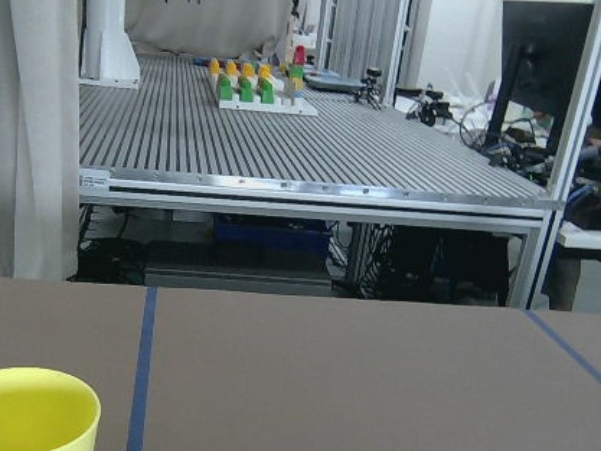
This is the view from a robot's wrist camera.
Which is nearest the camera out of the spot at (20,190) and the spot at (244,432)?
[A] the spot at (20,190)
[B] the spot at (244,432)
B
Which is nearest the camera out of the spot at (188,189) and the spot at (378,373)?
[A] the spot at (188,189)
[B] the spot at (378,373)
B
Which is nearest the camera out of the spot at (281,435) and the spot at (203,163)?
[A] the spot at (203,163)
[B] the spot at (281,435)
B
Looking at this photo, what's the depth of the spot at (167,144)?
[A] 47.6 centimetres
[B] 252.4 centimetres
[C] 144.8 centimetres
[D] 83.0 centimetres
C
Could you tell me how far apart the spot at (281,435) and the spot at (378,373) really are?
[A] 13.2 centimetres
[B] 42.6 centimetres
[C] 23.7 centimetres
A
